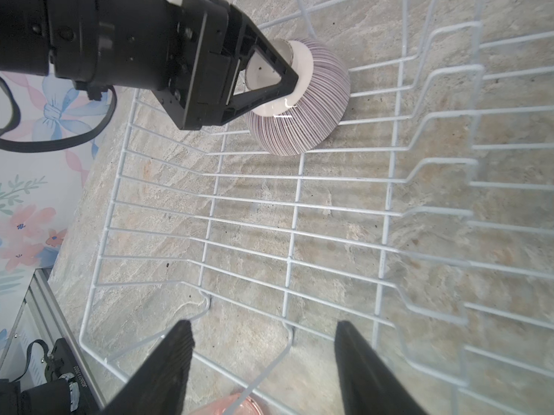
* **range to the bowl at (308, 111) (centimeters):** 22
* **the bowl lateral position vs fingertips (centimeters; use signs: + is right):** 4
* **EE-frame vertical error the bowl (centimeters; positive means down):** -5
